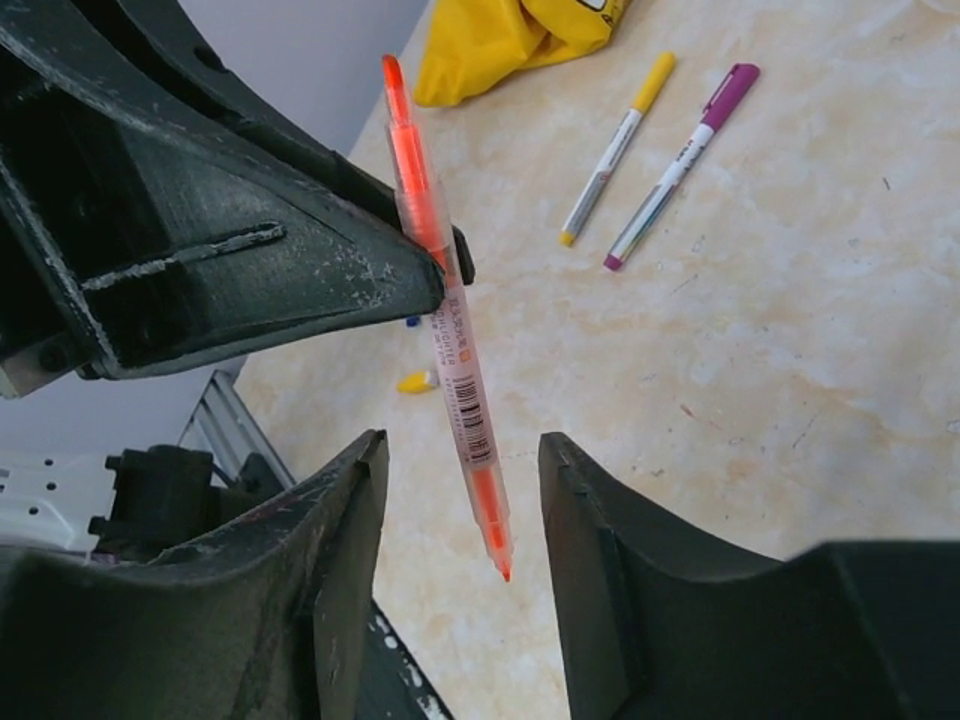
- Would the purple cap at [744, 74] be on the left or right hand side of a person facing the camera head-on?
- left
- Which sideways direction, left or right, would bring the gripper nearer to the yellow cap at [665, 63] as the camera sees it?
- right
